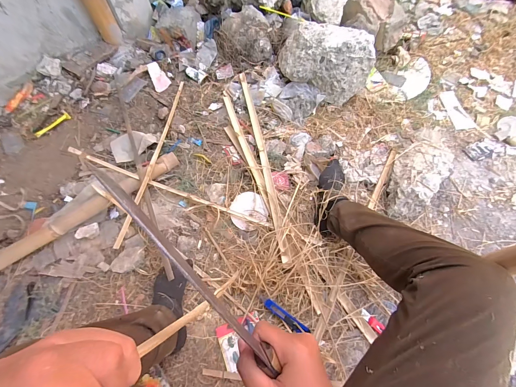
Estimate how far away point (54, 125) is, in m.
0.978
